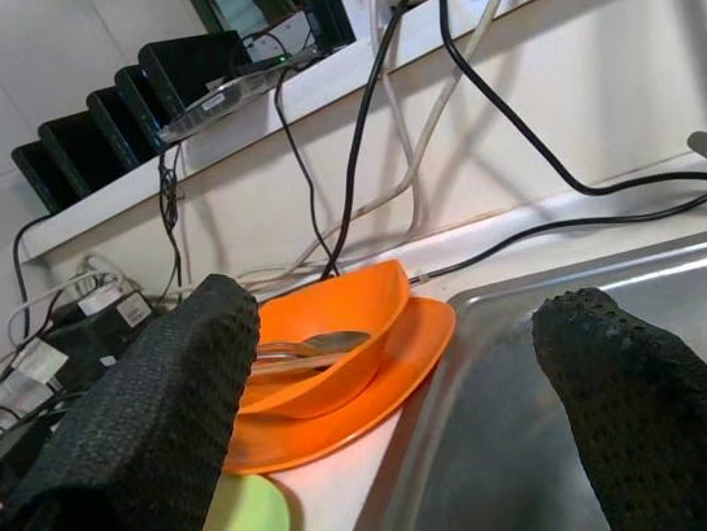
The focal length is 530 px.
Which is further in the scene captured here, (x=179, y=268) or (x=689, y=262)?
(x=179, y=268)

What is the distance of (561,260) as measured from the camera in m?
0.437

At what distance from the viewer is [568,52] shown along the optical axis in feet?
1.364

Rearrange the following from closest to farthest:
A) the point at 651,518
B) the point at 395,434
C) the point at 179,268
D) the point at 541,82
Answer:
the point at 651,518, the point at 395,434, the point at 541,82, the point at 179,268

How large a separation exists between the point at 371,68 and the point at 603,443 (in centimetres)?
42.5

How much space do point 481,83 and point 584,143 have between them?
0.445 ft

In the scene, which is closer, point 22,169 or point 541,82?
point 541,82

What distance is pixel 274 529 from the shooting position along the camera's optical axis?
30.4 centimetres

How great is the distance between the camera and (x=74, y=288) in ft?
2.480

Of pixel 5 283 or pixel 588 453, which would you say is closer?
pixel 588 453

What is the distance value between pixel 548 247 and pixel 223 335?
0.430 meters

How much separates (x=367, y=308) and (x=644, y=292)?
0.221 meters

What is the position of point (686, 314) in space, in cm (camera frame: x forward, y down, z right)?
(36.4, 3.5, 23.8)

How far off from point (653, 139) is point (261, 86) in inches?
13.71

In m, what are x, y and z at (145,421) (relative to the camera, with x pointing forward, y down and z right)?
(0.061, 0.018, -0.024)

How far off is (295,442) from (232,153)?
12.76 inches

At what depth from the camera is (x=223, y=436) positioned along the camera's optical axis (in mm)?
81

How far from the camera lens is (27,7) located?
91.4 centimetres

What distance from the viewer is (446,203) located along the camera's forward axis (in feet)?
1.704

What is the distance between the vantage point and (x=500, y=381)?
1.274 feet

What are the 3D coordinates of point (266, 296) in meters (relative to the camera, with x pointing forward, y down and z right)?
(0.639, 0.038, -0.107)

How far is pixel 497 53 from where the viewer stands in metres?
0.437

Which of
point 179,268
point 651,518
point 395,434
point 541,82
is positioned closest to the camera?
point 651,518
